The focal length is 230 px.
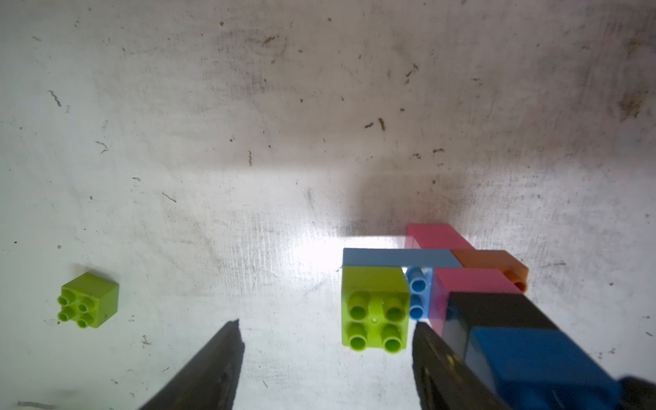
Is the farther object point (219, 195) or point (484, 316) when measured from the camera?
point (219, 195)

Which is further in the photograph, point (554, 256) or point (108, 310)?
point (108, 310)

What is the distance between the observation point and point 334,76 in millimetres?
150

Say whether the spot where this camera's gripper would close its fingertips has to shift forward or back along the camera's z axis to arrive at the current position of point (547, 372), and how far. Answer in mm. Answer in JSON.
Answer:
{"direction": "back", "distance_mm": 22}

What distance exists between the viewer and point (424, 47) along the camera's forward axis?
0.467 feet

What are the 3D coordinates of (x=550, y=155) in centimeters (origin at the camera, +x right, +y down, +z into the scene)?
(15.2, -3.2, 15.4)

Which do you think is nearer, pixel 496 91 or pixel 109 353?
pixel 496 91

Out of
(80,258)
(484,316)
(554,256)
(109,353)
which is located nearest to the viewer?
(484,316)

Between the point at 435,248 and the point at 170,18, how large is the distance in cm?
21.8

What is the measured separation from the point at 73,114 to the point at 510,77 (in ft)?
1.01

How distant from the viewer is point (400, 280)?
11.0 centimetres

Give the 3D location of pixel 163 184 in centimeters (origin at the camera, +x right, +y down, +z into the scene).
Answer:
(-12.9, -1.5, 18.0)

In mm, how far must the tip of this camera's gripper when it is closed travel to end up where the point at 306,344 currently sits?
139

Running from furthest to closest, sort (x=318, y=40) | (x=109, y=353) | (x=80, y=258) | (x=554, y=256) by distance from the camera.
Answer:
1. (x=109, y=353)
2. (x=80, y=258)
3. (x=554, y=256)
4. (x=318, y=40)

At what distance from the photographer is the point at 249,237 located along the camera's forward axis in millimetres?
187

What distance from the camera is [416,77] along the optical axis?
0.483 feet

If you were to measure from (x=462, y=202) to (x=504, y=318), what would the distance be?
92 millimetres

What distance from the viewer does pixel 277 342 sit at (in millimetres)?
214

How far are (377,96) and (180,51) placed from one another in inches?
5.34

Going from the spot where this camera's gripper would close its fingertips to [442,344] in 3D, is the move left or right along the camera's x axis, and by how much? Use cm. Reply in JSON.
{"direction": "right", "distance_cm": 4.0}

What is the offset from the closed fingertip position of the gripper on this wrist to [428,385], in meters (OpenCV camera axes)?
(0.036, 0.009, -0.015)

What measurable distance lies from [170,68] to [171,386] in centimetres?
17.7

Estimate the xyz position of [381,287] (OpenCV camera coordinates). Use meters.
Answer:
(0.025, 0.036, 0.106)

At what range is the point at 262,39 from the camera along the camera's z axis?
148 mm

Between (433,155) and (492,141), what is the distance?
0.128ft

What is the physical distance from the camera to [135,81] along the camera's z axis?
16.0 centimetres

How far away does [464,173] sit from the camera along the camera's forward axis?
0.16 metres
